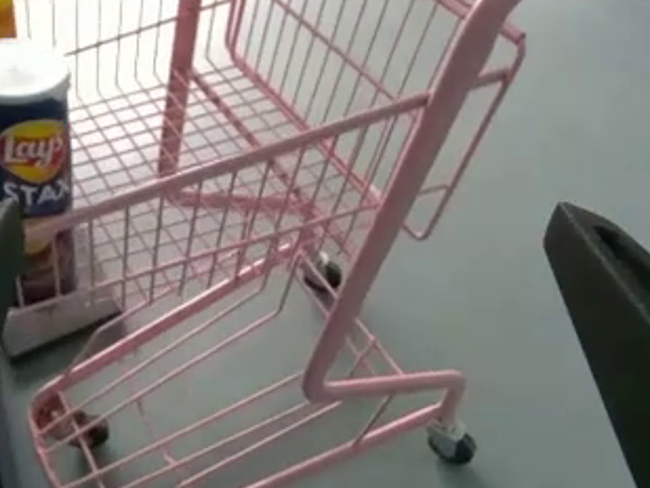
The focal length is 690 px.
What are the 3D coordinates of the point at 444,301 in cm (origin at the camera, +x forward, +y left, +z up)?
(140.4, -22.8, -11.5)

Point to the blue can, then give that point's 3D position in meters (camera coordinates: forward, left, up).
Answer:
[15, 144], at (0.415, 0.197, 0.064)

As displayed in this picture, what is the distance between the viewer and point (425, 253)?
57.83 inches

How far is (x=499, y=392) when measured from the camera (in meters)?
1.287

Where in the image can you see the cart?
(400, 102)

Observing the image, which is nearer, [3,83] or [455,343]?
[3,83]

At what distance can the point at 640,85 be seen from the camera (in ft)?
6.413

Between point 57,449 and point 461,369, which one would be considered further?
point 461,369

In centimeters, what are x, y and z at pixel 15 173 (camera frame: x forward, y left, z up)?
(43.1, 20.4, 4.7)

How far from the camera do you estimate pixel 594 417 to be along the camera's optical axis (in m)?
1.273

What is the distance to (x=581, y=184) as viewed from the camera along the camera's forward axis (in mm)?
1678

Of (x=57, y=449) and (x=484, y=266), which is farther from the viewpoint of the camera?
(x=484, y=266)

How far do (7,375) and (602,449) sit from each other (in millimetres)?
1030

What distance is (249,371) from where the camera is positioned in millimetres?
1225

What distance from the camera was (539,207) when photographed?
1604mm

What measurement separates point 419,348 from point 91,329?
24.20 inches

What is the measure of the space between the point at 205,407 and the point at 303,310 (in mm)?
268

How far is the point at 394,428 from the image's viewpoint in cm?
108.3

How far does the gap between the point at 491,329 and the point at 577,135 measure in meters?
0.666
